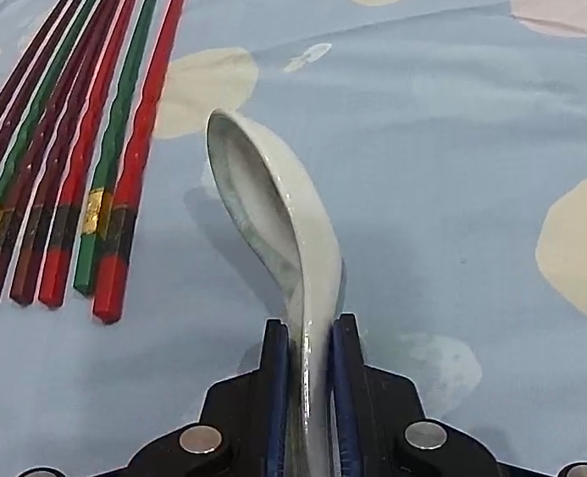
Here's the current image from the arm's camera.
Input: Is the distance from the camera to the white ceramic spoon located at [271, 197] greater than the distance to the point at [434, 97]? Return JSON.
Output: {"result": false}
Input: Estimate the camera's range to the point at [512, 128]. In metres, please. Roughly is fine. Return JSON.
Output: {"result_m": 0.15}
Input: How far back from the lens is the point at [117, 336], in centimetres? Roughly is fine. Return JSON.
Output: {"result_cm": 15}
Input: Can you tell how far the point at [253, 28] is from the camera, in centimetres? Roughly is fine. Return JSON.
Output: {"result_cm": 21}
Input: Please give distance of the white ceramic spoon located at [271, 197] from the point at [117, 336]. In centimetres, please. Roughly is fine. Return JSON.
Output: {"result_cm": 6}
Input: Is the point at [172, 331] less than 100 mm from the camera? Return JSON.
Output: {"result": false}
